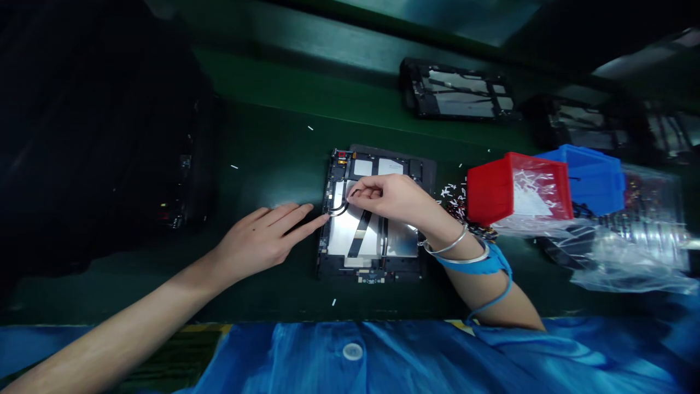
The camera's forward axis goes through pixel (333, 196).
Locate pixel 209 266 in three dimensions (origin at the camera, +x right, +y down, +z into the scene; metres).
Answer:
(-0.125, 0.094, 0.171)

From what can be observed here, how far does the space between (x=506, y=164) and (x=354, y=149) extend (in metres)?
0.215

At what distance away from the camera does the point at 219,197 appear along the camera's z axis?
0.227m

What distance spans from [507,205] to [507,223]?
0.036 metres

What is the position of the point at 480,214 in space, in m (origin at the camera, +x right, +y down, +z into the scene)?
(0.231, 0.039, 0.266)

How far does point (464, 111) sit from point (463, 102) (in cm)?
2.9

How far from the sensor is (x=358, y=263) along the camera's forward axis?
0.224 m

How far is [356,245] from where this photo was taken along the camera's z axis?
0.760 feet

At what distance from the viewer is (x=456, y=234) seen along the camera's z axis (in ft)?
0.544

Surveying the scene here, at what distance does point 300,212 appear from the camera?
7.82 inches

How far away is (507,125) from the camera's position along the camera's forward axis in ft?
1.132

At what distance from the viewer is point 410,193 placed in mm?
177

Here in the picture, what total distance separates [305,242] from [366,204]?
0.345 ft

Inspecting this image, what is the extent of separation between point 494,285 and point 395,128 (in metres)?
0.311

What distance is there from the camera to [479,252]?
17.3 cm

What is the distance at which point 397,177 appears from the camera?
186 mm

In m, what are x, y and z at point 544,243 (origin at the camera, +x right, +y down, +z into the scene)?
(0.382, 0.116, 0.308)

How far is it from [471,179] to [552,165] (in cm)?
10.5
